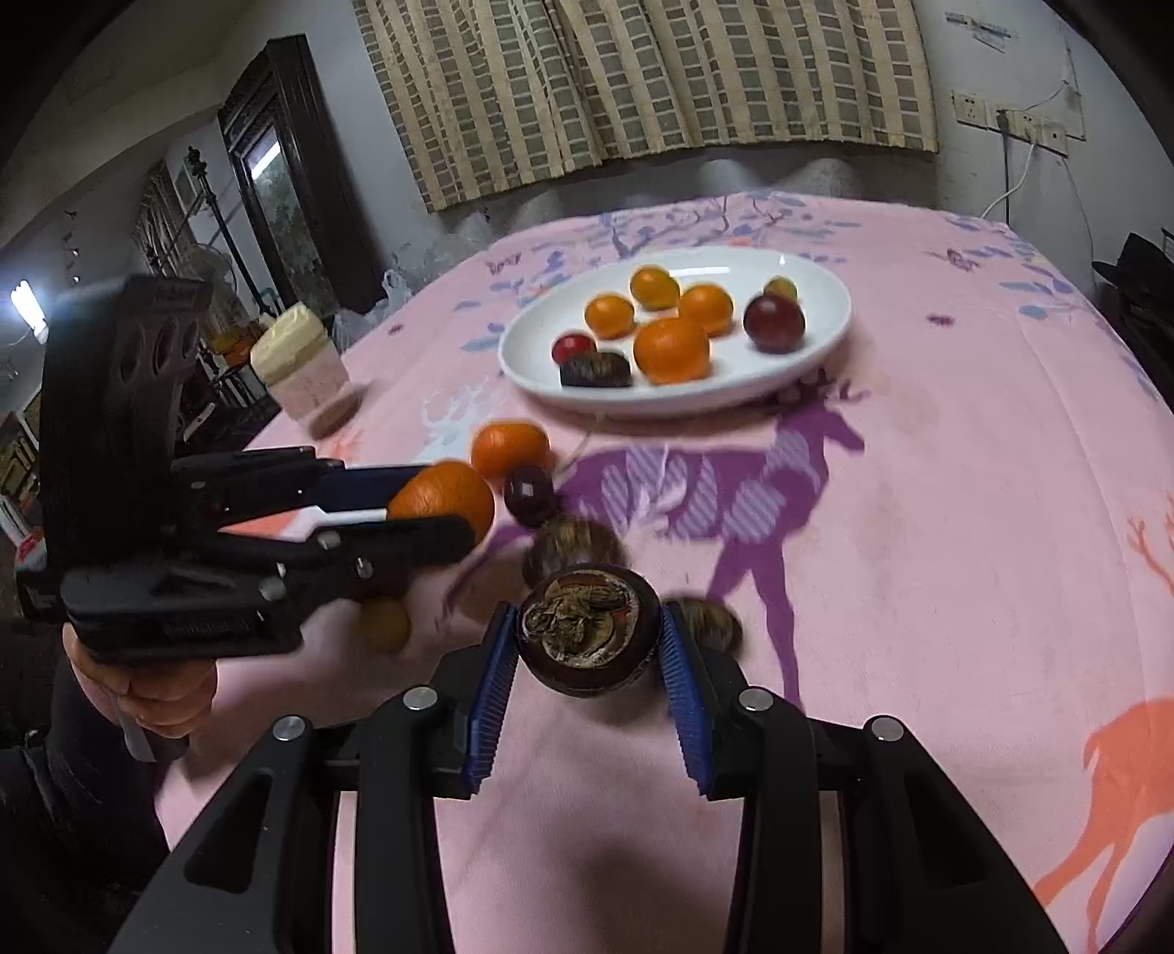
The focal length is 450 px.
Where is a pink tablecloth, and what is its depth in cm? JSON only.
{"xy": [954, 440], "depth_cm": 17.8}
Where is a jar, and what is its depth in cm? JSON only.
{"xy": [305, 370], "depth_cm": 34.1}
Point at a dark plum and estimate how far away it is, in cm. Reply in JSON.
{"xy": [529, 495], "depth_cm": 21.6}
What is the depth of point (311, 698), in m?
0.182
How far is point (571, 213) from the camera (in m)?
1.098
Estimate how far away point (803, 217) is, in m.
0.474
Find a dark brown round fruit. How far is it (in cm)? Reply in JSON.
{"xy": [585, 635], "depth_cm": 10.5}
